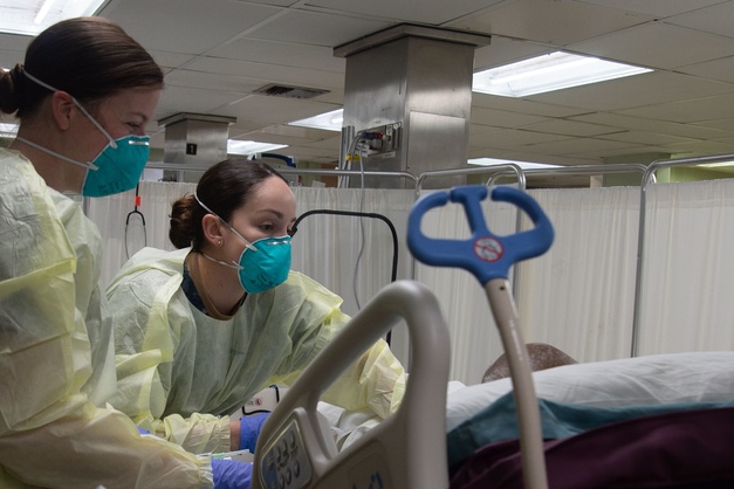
Find the true width of the teal n95 mask at x=108, y=160.
Options: 3 cm | 6 cm | 4 cm | 10 cm
=> 10 cm
the depth at the teal n95 mask at x=108, y=160?
Options: 202 cm | 121 cm
=> 202 cm
What's the real length of the teal n95 mask at x=108, y=160, longest dimension?
Options: 10 cm | 15 cm | 23 cm
=> 23 cm
